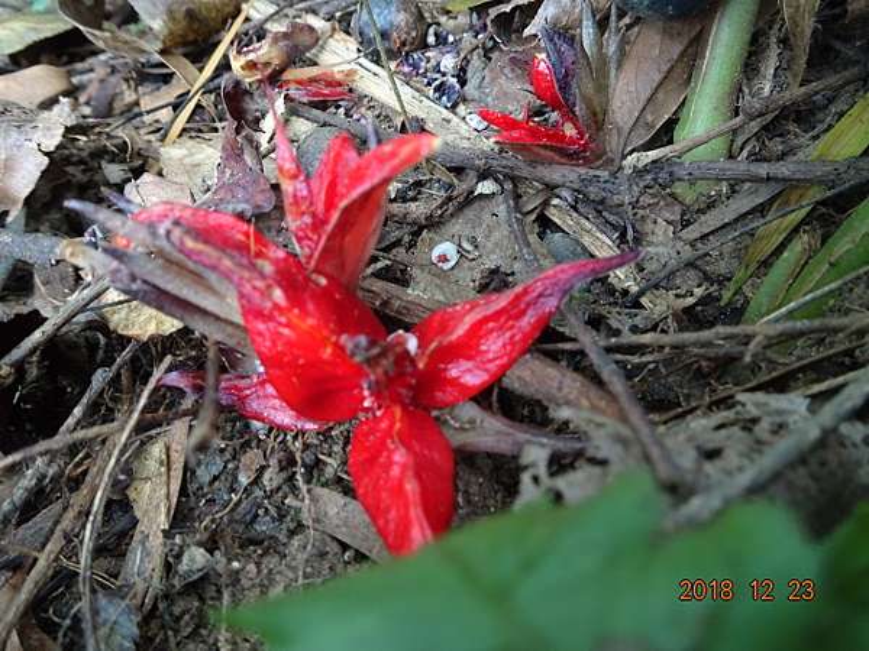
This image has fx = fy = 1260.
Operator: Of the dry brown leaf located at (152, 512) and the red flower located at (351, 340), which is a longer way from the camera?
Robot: The dry brown leaf.
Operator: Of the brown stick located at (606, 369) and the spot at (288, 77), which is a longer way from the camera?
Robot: The spot at (288, 77).
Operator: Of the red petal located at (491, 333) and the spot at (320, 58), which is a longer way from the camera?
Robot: The spot at (320, 58).
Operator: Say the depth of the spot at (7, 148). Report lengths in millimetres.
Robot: 285 mm.
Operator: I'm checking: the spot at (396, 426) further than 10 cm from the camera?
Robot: Yes.
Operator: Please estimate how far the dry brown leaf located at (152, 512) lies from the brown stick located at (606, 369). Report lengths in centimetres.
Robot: 9.3 cm.
